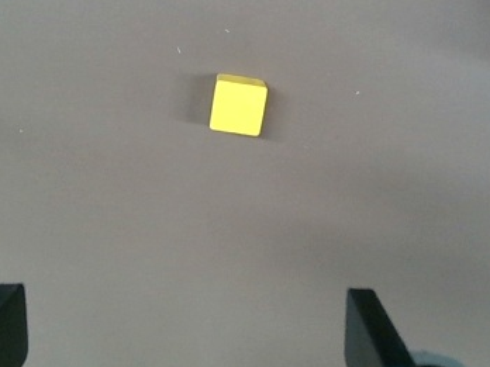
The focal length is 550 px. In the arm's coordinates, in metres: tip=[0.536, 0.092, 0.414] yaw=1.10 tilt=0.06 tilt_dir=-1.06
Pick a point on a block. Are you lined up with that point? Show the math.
Block: at (238, 106)
Going straight down, the gripper lands at: (225, 102)
Gap right in the picture ≈ 0.013 m
Gap up in the picture ≈ -0.003 m
Picture right, in the arm's axes = (cos(yaw), sin(yaw)) = (cos(1.10), sin(1.10)) = (0.454, 0.891)
Picture up, in the arm's axes = (-sin(yaw), cos(yaw)) = (-0.891, 0.454)
Move = gap right × picture right + gap up × picture up = 0.013 × (0.454, 0.891) + (-0.003) × (-0.891, 0.454) = (0.009, 0.010) m
New position = tip + move = (0.536, 0.092) + (0.009, 0.010) = (0.545, 0.102) m
Length of the move = √(0.009² + 0.010²) = 0.013 m
Lined up (within 0.02 m)? 0.013 < 0.02, so yes
